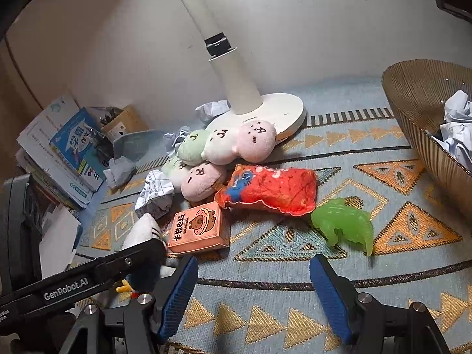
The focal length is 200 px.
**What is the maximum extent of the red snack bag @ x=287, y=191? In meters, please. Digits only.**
0.083

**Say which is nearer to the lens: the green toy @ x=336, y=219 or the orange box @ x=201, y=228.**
green toy

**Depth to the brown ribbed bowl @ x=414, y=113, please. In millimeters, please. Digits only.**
147

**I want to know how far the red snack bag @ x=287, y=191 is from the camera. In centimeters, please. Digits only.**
15.8

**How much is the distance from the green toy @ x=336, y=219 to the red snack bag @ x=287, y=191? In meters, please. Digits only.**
0.047

